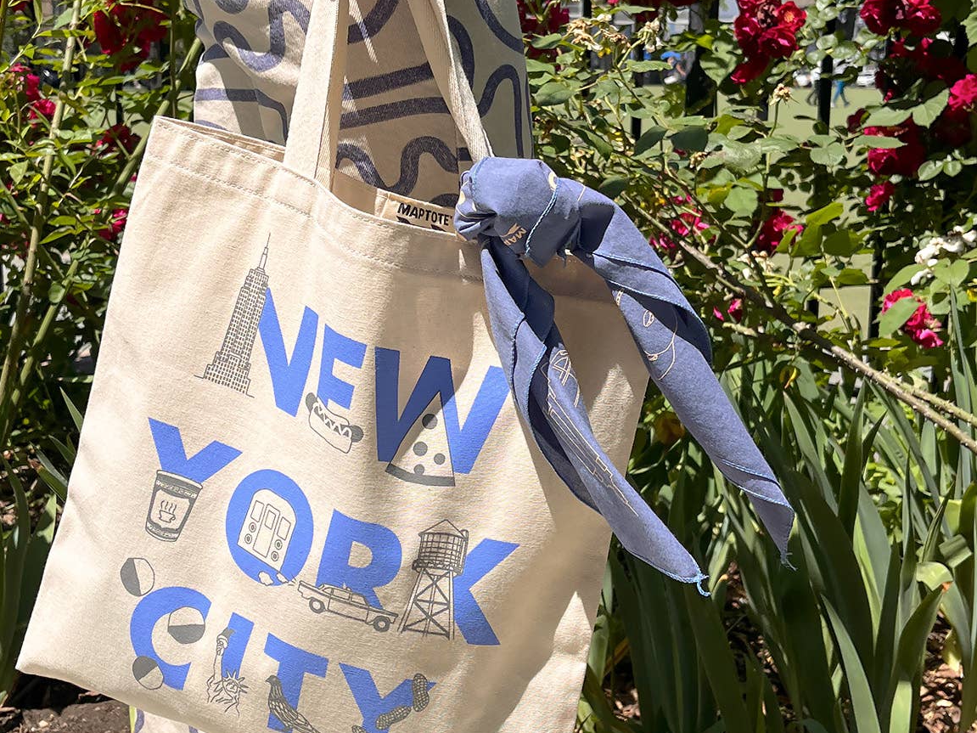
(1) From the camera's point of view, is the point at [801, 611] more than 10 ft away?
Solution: Nope
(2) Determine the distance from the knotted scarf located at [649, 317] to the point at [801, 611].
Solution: Approximately 2.3 ft
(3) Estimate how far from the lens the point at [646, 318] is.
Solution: Approximately 4.0 ft
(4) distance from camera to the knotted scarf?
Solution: Approximately 4.0 ft
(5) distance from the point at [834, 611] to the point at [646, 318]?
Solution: Approximately 2.3 ft
